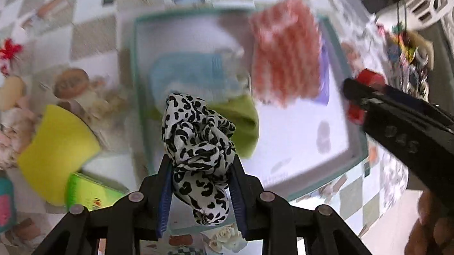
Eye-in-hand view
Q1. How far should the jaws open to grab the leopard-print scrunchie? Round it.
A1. 3 centimeters

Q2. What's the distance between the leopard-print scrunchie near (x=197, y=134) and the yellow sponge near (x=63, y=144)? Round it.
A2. 14 centimeters

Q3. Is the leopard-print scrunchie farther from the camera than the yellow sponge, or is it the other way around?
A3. the yellow sponge

